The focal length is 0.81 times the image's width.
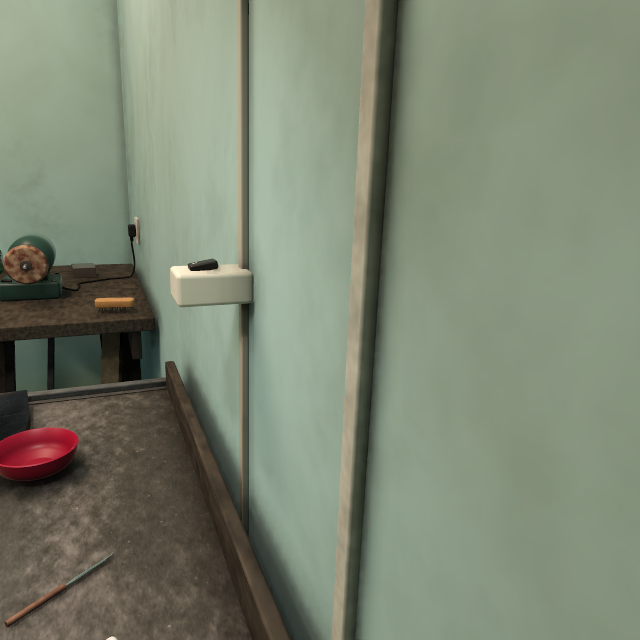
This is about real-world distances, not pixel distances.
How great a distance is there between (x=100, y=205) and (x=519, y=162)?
86.76 inches

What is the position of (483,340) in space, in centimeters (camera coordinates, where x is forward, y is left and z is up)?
(19.9, -6.2, -0.8)

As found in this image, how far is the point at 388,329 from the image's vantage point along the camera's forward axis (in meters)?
0.265

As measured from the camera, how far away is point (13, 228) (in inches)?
79.77

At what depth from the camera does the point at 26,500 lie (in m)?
0.615

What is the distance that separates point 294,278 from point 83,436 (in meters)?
0.536

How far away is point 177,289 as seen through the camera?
46.4 cm

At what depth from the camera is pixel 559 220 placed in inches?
6.40

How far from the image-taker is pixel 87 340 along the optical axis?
88.13 inches

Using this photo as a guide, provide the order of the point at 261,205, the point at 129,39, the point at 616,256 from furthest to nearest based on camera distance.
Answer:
the point at 129,39
the point at 261,205
the point at 616,256

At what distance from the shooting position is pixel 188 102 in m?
0.737

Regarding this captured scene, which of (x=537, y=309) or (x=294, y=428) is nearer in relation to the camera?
(x=537, y=309)

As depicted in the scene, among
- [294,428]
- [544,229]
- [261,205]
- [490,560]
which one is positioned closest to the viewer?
[544,229]

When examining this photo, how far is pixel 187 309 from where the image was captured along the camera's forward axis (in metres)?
0.883

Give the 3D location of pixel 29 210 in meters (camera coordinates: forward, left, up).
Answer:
(2.031, 1.119, 0.422)

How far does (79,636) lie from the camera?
1.445 feet

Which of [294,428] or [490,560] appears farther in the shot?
[294,428]

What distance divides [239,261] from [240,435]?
18.3cm

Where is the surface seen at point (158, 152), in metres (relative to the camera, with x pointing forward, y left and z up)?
(1.101, 0.337, 0.350)

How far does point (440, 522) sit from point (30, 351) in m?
2.295

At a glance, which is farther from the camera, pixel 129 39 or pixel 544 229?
pixel 129 39

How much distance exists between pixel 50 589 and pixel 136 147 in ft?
4.586

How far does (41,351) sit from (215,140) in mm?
1919
